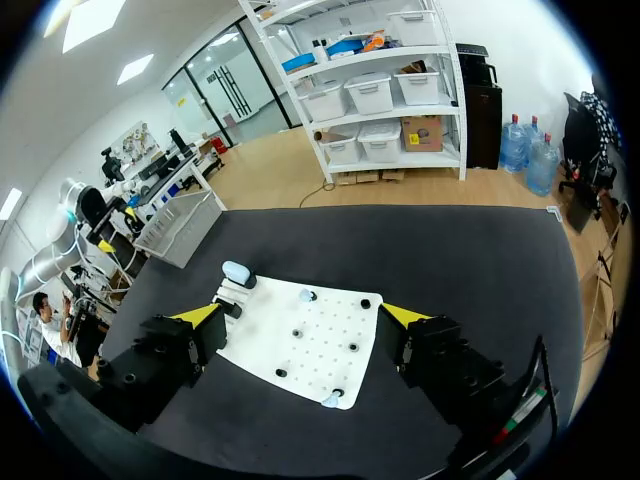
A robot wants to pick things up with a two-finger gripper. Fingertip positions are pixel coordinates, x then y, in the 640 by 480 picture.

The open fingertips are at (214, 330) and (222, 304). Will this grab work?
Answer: No

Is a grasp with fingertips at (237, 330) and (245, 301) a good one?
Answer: Yes

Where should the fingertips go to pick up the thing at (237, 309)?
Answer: [[233, 332], [252, 299]]

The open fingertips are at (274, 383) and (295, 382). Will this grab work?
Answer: No

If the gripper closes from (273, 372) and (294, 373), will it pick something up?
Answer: Yes

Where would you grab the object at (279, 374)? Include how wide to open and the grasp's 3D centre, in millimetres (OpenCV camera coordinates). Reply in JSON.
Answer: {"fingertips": [[283, 384], [284, 362]], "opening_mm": 32, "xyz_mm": [-31, 184, 232]}

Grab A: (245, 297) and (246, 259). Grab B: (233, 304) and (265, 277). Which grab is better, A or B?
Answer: A

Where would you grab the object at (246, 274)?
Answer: [[236, 290], [247, 266]]

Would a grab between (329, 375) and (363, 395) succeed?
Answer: No

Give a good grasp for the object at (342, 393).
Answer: [[323, 390], [350, 404]]

